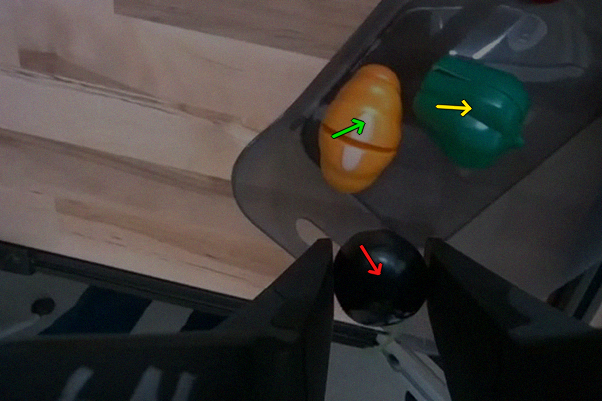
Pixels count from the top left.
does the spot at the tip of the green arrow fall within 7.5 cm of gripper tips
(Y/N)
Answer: N
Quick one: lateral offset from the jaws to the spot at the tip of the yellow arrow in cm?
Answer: right 5 cm
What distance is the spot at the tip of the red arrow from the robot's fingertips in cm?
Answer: about 2 cm
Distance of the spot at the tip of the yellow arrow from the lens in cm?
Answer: about 18 cm
